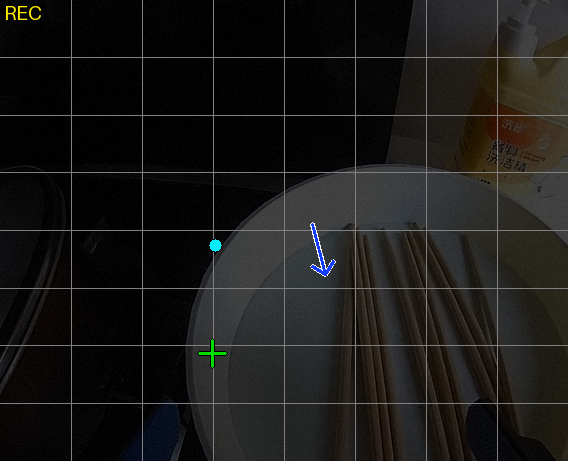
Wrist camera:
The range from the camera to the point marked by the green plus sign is 8.0 in.
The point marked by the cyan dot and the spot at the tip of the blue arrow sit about 4.4 in from each other.
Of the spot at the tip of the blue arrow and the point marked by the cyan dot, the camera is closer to the spot at the tip of the blue arrow.
